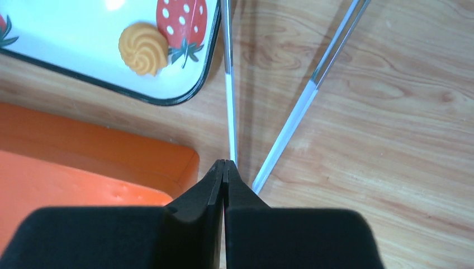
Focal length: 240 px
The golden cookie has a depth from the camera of 185 millimetres.
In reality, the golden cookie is 39 millimetres wide.
